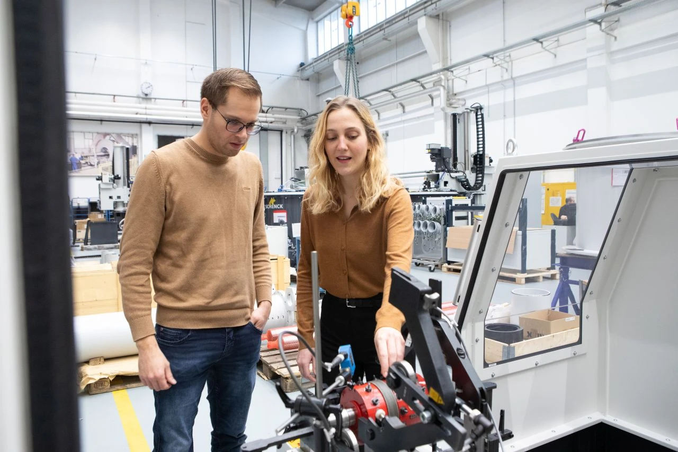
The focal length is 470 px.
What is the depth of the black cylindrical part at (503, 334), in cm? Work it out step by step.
Opposite edges: (484, 332), (523, 334)
Real size: about 15.8 cm
Size in the image = sqrt((523 - 484)^2 + (334 - 332)^2) = 39 px
Distance from the camera = focal length * real size / size in the image = 470 * 15.8 / 39 = 190.4 cm
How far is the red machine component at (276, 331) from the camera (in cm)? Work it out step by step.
Opposite edges: (265, 335), (297, 327)
Real size: about 28.0 cm
Size in the image = sqrt((297 - 265)^2 + (335 - 327)^2) = 33 px
Distance from the camera = focal length * real size / size in the image = 470 * 28.0 / 33 = 398.8 cm
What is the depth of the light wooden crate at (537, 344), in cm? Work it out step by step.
Opposite edges: (484, 351), (578, 341)
Real size: about 39.2 cm
Size in the image = sqrt((578 - 484)^2 + (351 - 341)^2) = 95 px
Distance from the camera = focal length * real size / size in the image = 470 * 39.2 / 95 = 193.9 cm
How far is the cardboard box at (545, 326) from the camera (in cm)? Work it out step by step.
Opposite edges: (522, 328), (578, 315)
Real size: about 25.2 cm
Size in the image = sqrt((578 - 522)^2 + (328 - 315)^2) = 57 px
Distance from the camera = focal length * real size / size in the image = 470 * 25.2 / 57 = 207.8 cm
